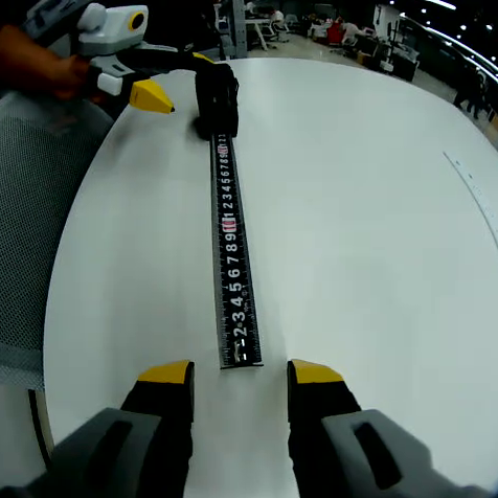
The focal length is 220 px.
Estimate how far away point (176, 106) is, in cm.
29.6
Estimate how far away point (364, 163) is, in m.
0.21
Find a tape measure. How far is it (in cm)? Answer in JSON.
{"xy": [234, 297], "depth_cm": 14.1}
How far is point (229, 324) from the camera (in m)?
0.13
